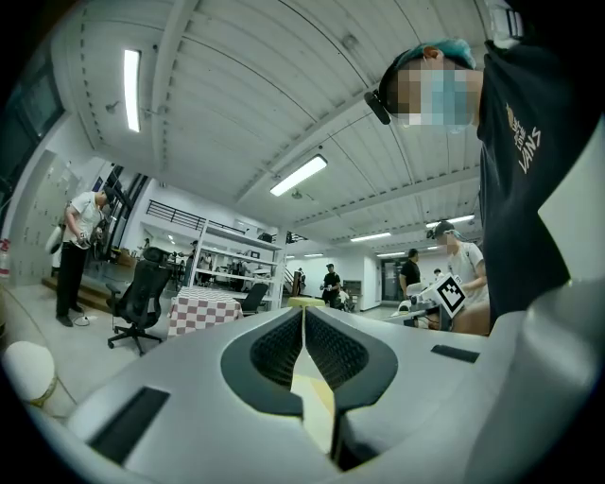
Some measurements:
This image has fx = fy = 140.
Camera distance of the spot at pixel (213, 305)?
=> 3.7 feet
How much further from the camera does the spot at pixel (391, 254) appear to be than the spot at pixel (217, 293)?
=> 10.7 feet
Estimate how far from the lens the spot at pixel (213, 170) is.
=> 8.1 feet
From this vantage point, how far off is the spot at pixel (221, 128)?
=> 5.2 feet
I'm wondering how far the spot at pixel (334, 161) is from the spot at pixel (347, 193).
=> 3.0 feet
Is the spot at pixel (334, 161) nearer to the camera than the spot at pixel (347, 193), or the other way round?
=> the spot at pixel (334, 161)
